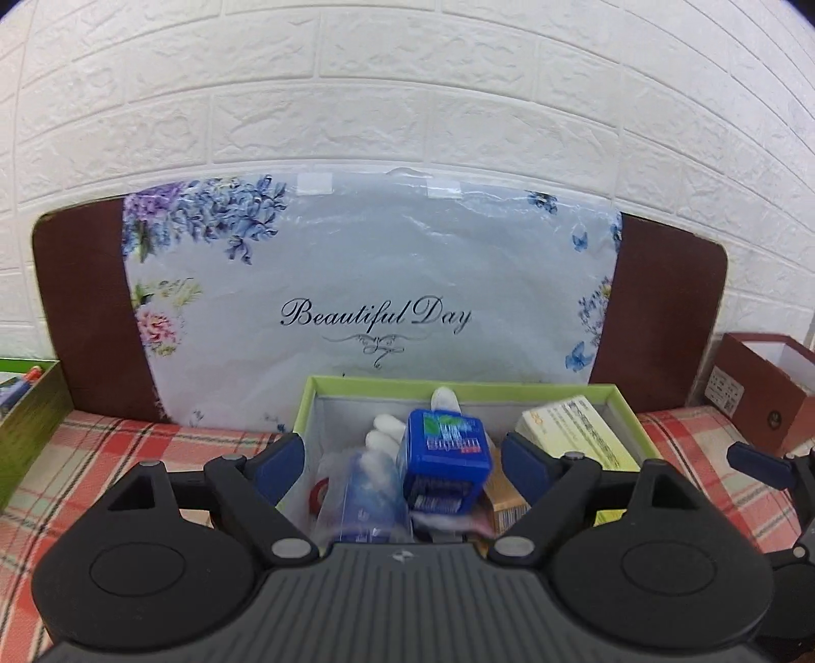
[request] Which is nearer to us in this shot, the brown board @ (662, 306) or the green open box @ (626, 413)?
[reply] The green open box.
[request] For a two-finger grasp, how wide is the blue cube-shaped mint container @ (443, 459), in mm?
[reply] 58 millimeters.
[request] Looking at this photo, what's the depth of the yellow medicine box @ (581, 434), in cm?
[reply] 25.5 centimeters.
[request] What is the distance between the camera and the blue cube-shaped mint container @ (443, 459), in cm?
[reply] 22.2 centimeters.
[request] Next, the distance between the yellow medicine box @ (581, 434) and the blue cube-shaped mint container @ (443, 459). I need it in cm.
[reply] 11.3 centimeters.
